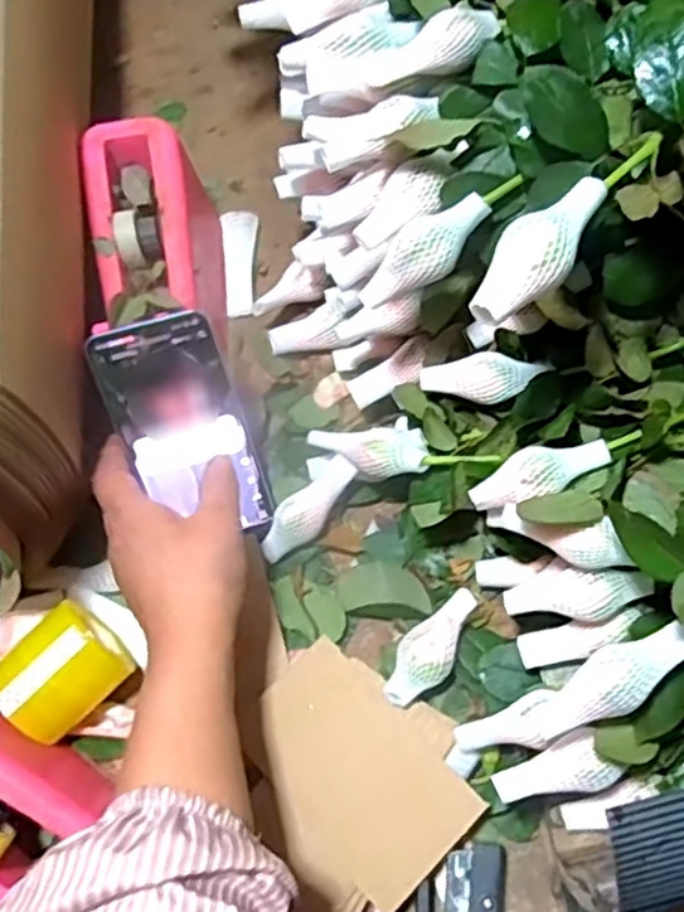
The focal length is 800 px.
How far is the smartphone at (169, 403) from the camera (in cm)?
50.1
